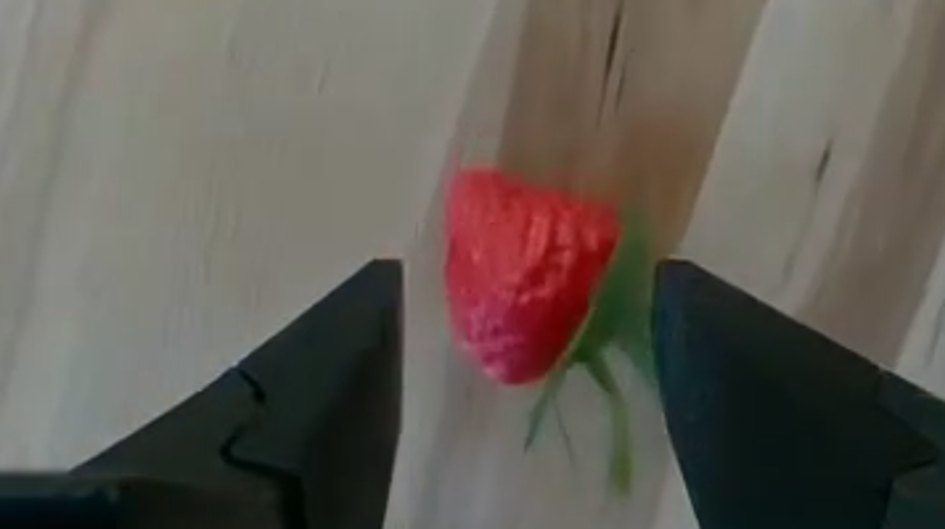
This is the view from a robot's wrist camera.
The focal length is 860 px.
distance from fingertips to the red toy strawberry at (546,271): 29 mm
